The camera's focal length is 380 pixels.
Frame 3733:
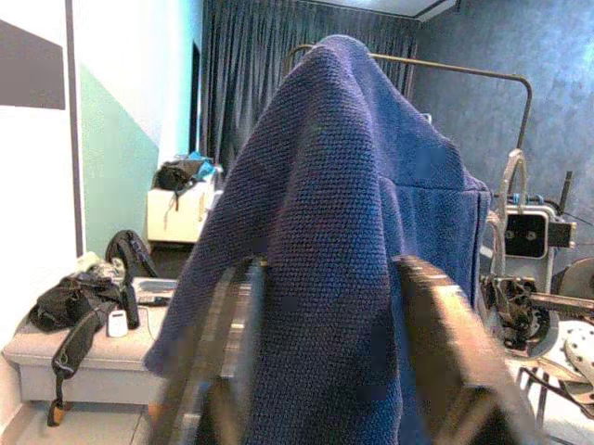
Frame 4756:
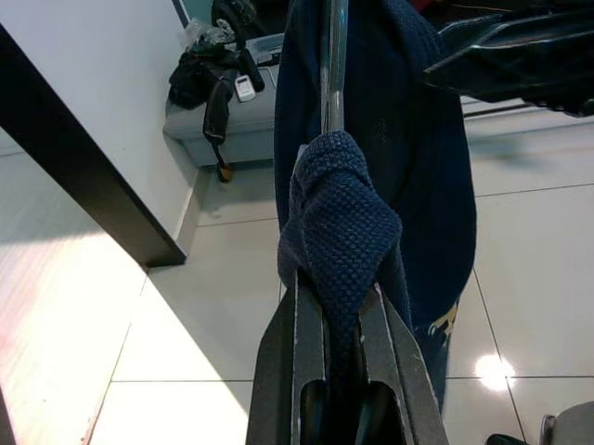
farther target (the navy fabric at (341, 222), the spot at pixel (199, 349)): the spot at pixel (199, 349)
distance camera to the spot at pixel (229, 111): 44.3 in
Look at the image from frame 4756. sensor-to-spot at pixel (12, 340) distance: 42.9 in
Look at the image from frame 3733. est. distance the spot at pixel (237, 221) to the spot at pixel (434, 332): 2.6 in
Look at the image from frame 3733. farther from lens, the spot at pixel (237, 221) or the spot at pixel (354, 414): the spot at pixel (237, 221)
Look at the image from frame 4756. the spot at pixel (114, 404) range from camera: 37.6 in
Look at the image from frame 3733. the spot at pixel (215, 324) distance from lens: 2.9 in
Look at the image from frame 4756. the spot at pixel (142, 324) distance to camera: 42.6 in
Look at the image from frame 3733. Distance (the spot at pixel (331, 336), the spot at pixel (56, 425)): 50.1 in
